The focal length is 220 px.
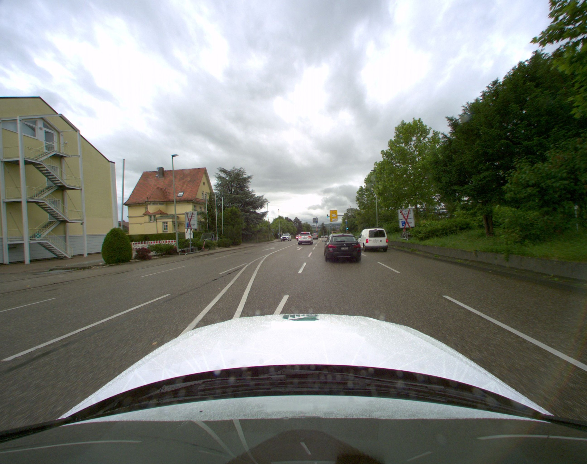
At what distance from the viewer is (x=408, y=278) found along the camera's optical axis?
6938 millimetres

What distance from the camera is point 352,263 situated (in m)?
10.4

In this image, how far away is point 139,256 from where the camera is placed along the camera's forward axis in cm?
1603

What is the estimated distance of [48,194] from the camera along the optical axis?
1958cm

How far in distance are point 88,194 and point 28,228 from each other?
25.6 ft

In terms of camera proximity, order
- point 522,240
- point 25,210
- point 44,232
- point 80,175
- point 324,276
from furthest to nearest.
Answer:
point 80,175 → point 44,232 → point 25,210 → point 522,240 → point 324,276

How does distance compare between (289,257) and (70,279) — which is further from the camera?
(289,257)

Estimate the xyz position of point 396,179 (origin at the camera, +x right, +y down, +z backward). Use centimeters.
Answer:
(929, -477, -2056)

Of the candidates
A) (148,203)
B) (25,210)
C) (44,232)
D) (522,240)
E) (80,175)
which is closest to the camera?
(522,240)

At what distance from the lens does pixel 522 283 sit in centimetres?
612

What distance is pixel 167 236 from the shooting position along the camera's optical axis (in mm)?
34645

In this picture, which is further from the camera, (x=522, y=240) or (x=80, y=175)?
(x=80, y=175)

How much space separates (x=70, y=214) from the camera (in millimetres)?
22125

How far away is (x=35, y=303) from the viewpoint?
18.9 feet

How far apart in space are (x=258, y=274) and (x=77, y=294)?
5.34m

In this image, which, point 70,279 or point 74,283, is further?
point 70,279

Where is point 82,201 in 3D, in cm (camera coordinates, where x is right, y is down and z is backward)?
(-2292, -306, -2341)

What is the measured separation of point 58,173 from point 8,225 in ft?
20.8

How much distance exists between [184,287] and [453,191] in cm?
1275

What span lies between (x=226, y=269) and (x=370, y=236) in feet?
35.3

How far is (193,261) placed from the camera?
14714mm

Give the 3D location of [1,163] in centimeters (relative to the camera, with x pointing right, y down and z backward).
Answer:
(-2338, -519, -1732)

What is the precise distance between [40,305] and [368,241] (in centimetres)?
1581
